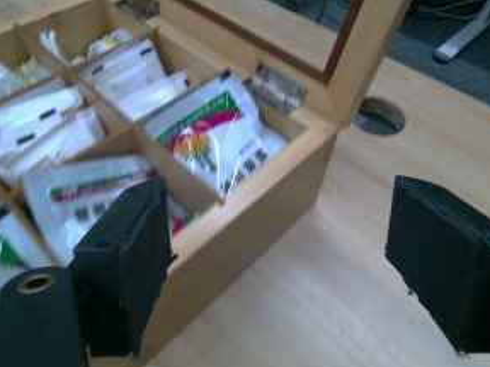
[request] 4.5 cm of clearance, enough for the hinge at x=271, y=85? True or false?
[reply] true
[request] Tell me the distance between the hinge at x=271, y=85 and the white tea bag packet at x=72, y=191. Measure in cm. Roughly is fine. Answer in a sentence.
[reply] I get 13 cm.
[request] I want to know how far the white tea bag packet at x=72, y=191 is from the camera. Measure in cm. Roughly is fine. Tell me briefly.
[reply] Depth: 18 cm.
